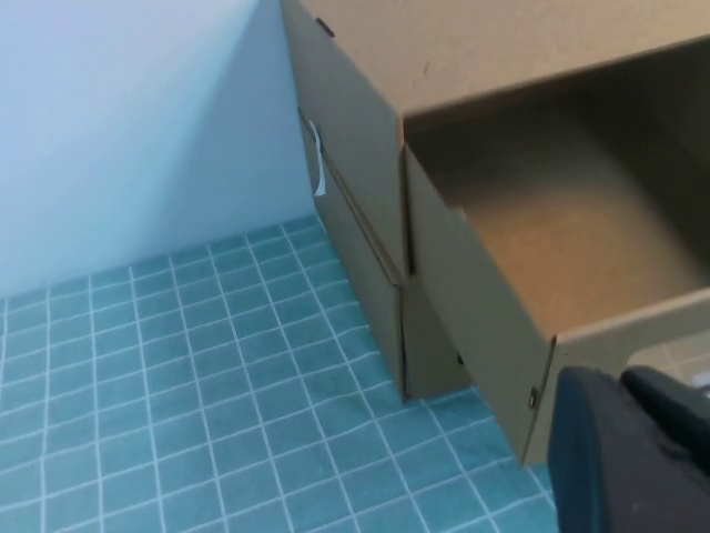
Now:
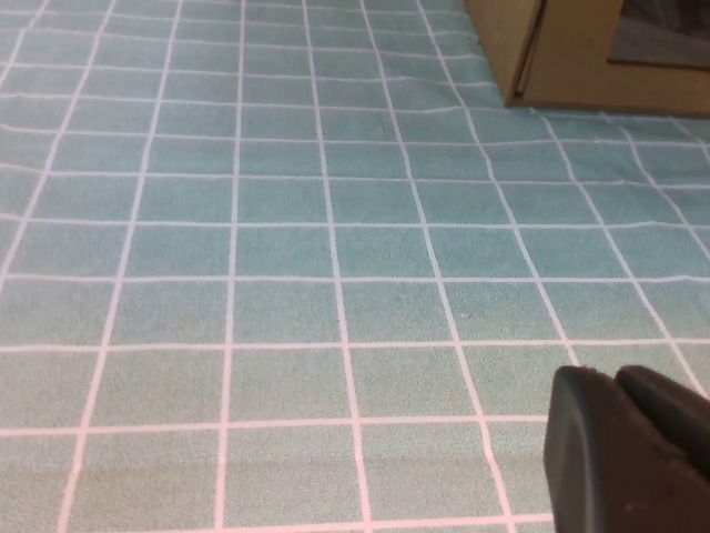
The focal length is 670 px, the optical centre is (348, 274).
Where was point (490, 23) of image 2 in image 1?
[375, 328]
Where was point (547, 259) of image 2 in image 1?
out of view
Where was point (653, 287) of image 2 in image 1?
out of view
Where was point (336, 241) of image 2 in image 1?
out of view
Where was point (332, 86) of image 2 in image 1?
[277, 428]
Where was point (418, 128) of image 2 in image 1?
[347, 454]
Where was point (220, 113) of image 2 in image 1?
[205, 494]
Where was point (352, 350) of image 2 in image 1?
out of view
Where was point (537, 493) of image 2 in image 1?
out of view
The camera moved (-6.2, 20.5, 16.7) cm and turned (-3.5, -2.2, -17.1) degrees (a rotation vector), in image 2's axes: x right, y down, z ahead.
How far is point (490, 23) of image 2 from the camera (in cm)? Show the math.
Same point in image 1: (375, 328)
Lens distortion: small
Corrected for the turn = (375, 328) rotated by (3.5, 2.2, 17.1) degrees = (389, 297)
Disparity in y = 297 − 23 = 274 px
Pixels from centre = 297 − 274 = 23 px
Depth = (focal length × move down − pixels from centre × move ahead) / disparity = (670 × 20.5 − 23 × 16.7) / 274 = (13735 − 384.1) / 274 = 13350.9 / 274 = 48.7 cm
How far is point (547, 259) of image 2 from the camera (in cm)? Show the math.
Same point in image 1: out of view, so can't triangulate
Depth ≈ 33.4 cm
